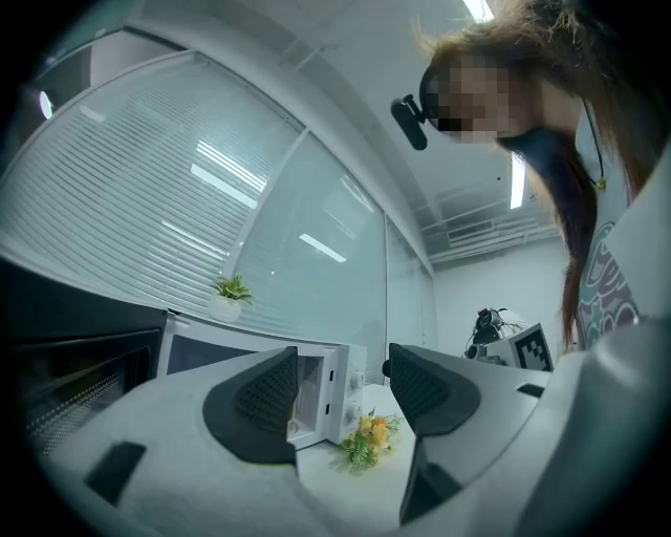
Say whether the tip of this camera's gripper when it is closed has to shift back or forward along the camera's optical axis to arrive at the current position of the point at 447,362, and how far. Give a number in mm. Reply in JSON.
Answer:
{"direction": "back", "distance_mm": 54}

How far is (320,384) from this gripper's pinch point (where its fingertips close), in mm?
273

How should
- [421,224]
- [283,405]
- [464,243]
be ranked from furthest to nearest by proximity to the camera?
[421,224]
[464,243]
[283,405]

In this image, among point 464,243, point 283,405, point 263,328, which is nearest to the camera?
point 283,405

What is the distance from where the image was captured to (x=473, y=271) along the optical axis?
8.935 ft

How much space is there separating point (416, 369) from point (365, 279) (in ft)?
3.33

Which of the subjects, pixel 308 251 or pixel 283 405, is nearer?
pixel 283 405

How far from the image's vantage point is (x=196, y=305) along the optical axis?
36.7 cm

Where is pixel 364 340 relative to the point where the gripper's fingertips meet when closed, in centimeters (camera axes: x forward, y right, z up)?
(81.4, 13.4, -38.5)

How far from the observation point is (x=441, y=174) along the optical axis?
6.516ft

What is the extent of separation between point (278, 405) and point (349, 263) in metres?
0.92

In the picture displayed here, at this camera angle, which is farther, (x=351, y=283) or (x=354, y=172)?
(x=354, y=172)

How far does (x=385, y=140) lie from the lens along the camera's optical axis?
70.60 inches

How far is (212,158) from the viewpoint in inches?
17.76

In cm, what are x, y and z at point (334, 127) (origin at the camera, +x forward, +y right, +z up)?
(125.0, -6.2, 139.1)

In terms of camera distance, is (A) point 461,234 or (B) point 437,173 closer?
(B) point 437,173

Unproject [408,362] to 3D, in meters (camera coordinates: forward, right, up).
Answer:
(0.071, 0.034, -0.048)

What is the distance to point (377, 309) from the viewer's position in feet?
3.63

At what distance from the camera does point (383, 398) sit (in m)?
0.63

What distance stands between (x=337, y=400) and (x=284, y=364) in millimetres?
329

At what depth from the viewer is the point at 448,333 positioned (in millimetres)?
2544

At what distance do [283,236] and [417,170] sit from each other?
7.743 feet

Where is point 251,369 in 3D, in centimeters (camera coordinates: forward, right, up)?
(5.5, -3.8, -4.2)

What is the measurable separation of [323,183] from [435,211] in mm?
2588

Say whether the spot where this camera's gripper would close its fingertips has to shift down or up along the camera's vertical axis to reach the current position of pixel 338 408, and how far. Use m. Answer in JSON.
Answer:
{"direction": "down", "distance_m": 0.255}

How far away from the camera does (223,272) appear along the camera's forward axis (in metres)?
0.44

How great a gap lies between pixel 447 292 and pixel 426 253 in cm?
92.2
